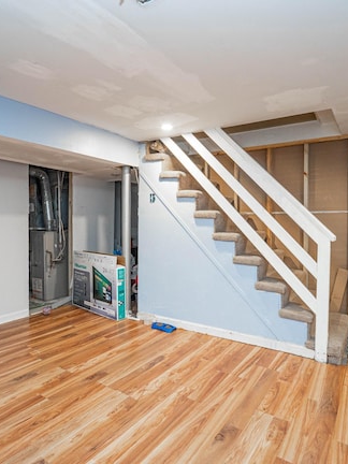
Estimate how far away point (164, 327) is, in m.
3.73
